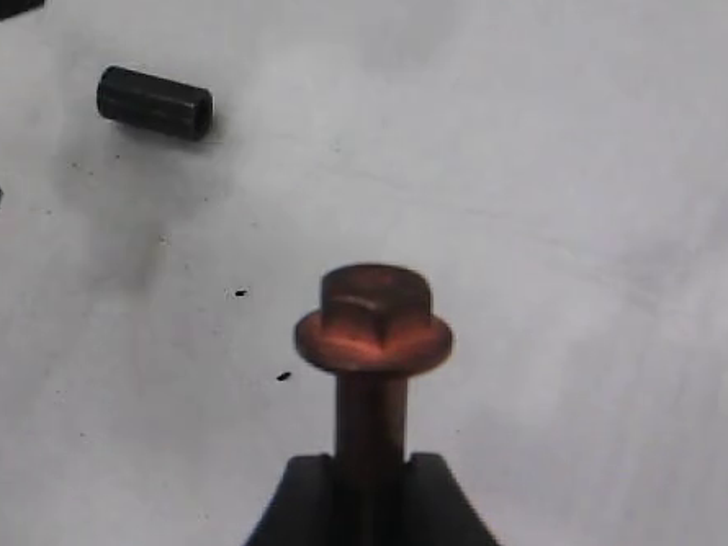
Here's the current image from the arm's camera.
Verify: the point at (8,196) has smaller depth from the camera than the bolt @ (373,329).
nope
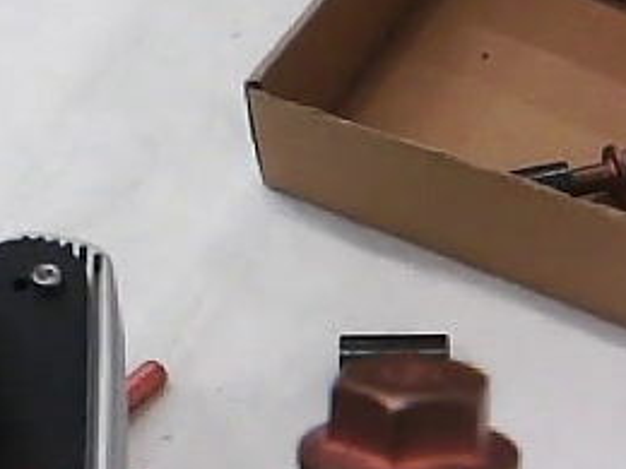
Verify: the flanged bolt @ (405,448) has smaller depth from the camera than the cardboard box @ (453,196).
yep
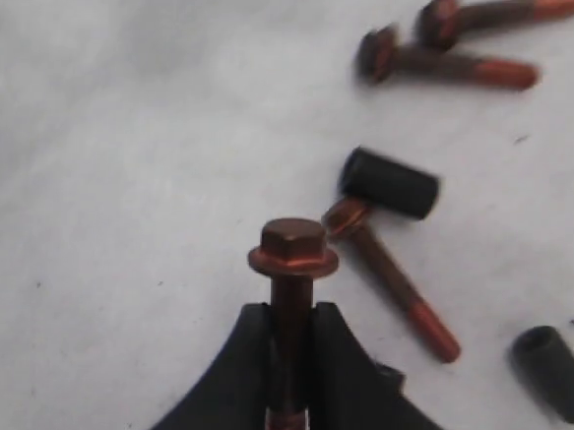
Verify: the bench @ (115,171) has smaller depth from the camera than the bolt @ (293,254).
nope
